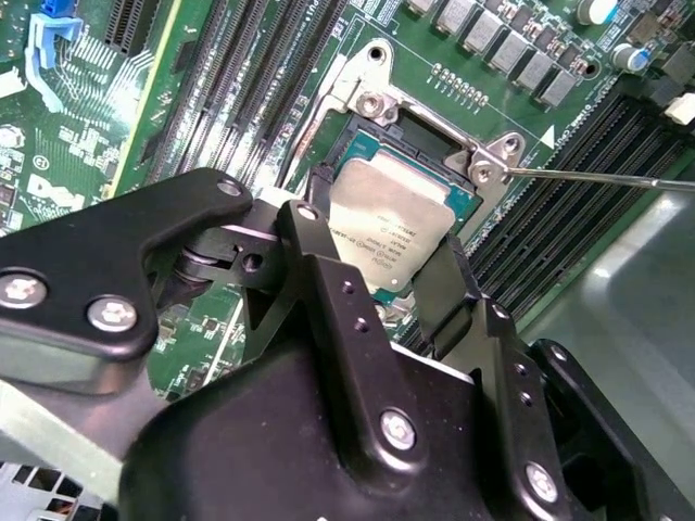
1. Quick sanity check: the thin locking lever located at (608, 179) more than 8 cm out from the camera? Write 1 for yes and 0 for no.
1
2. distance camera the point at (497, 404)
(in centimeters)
Approximately 8.0 cm.
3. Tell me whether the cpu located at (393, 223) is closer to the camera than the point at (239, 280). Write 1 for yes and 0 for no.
0
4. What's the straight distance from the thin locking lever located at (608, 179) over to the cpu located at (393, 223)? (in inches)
Approximately 2.4 in.
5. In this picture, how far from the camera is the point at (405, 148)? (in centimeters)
Approximately 14.6 cm.
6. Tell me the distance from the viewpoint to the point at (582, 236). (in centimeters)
Approximately 16.8 cm.
